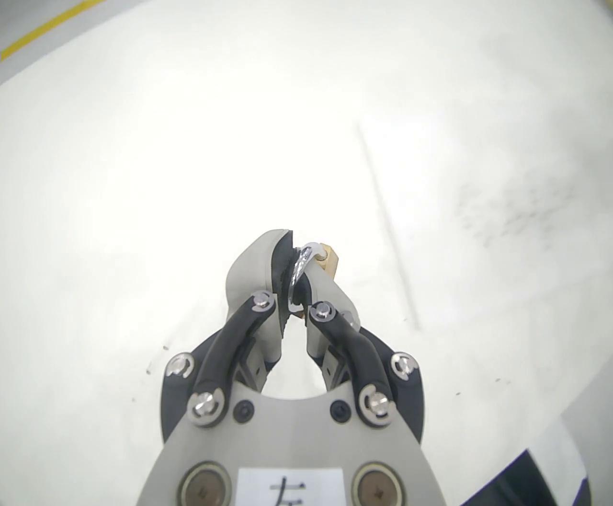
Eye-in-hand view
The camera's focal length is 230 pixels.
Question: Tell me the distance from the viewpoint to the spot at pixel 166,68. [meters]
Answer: 0.216 m

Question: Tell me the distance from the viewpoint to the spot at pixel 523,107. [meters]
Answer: 0.225 m

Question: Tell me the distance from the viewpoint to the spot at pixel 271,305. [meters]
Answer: 0.087 m

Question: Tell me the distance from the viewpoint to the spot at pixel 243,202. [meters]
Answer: 0.202 m

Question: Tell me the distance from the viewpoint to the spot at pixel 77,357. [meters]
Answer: 0.180 m

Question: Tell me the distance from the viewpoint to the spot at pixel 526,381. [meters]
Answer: 0.195 m

